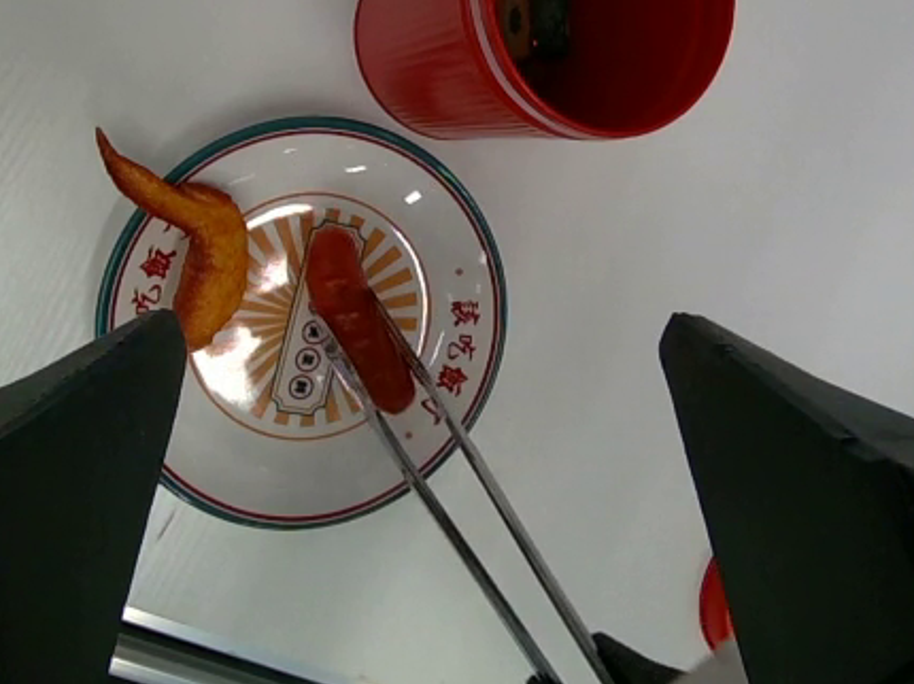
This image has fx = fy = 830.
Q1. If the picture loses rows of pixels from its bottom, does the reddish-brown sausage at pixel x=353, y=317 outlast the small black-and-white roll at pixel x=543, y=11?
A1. no

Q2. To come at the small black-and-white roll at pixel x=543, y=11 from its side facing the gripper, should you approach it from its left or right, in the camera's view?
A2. left

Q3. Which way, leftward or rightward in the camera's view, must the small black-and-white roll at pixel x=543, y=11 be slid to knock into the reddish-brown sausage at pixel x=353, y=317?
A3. leftward

